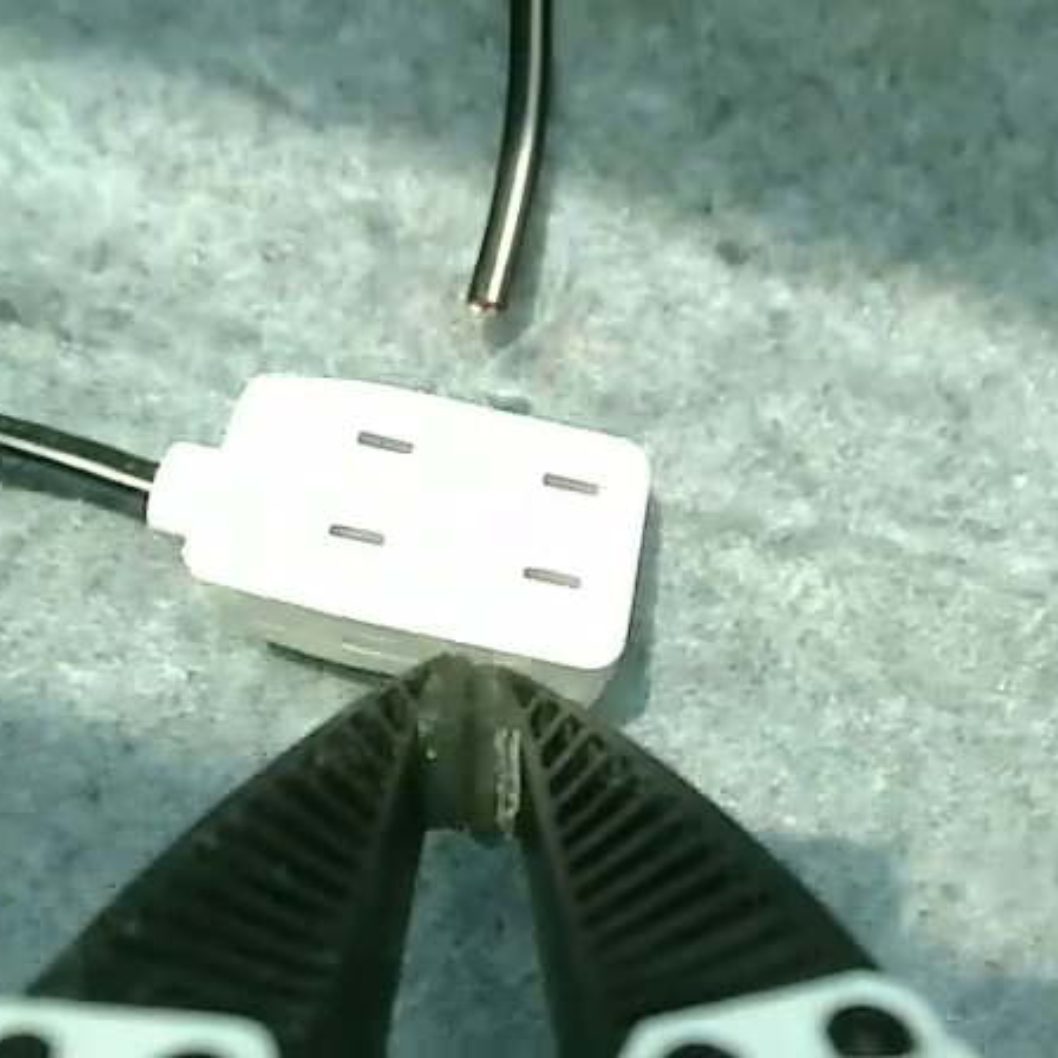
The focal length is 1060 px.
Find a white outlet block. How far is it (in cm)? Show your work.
Location: (416, 537)
Opposite edges: (154, 482), (636, 579)
Size in pixels = sqrt((636 - 154)^2 + (579 - 482)^2) = 492 px
True size ≈ 6.2 cm
Distance from the camera = focal length * true size / size in pixels = 1060 * 6.2 / 492 = 13.4 cm
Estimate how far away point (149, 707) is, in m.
0.144
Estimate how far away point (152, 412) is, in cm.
14.0
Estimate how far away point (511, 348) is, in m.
0.140
